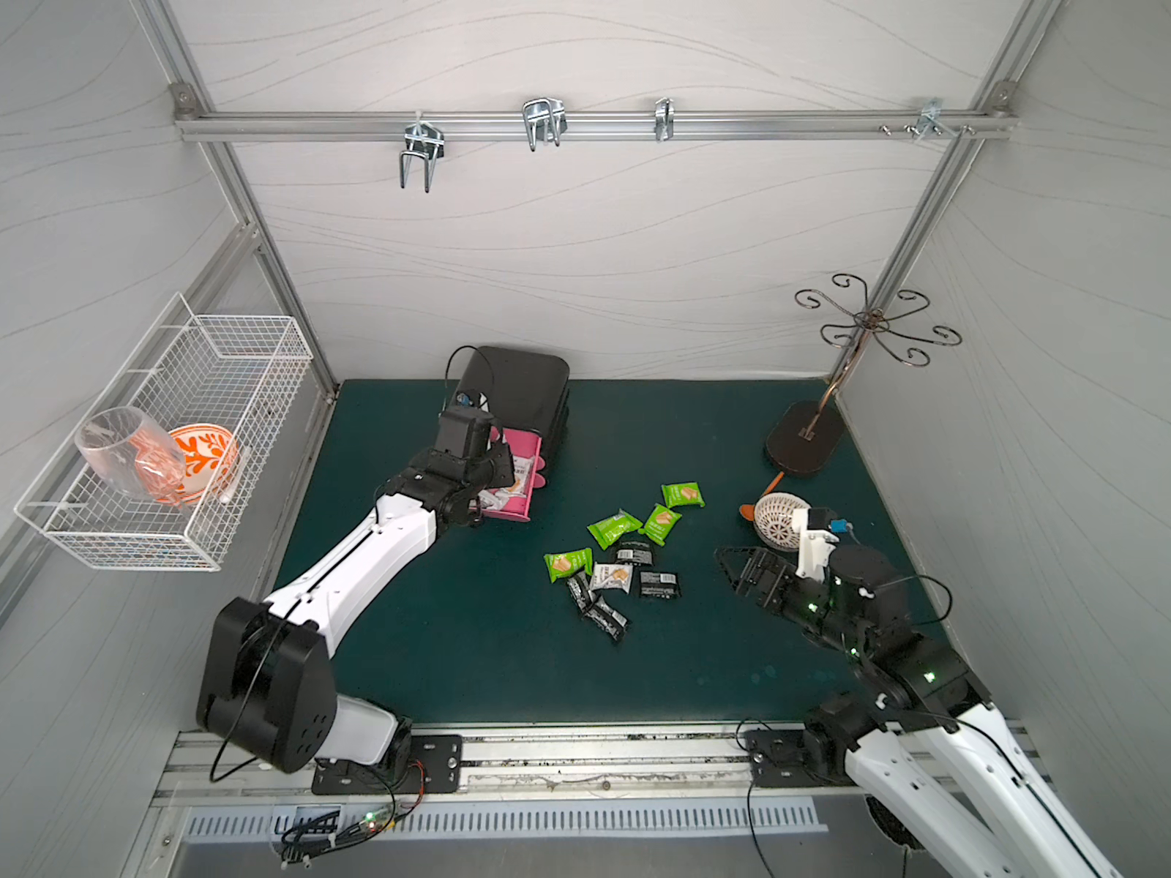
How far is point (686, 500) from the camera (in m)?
1.034
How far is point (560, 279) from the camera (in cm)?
109.2
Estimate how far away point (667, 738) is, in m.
0.786
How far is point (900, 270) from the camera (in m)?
1.029
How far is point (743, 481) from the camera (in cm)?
105.9
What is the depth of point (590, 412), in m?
1.157
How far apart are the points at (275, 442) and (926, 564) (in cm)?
112.7
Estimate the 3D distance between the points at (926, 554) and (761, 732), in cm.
49.1
